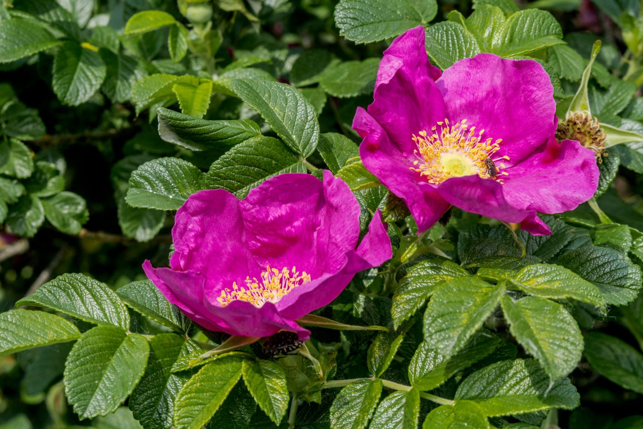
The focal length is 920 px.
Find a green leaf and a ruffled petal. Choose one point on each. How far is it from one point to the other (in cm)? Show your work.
Green leaf: pixel (517, 388), depth: about 26.7 cm
Ruffled petal: pixel (407, 91), depth: about 29.0 cm
Offset in the image plane: about 9.4 cm
Depth offset = 29.0 - 26.7 = 2.3 cm
Total distance = sqrt(offset in the image plane^2 + depth offset^2) = sqrt(9.4^2 + 2.3^2) = 9.7 cm
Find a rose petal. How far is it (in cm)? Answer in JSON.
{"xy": [501, 101], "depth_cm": 29.5}
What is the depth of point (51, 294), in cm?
28.2
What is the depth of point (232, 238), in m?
0.289
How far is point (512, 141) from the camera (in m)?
0.299
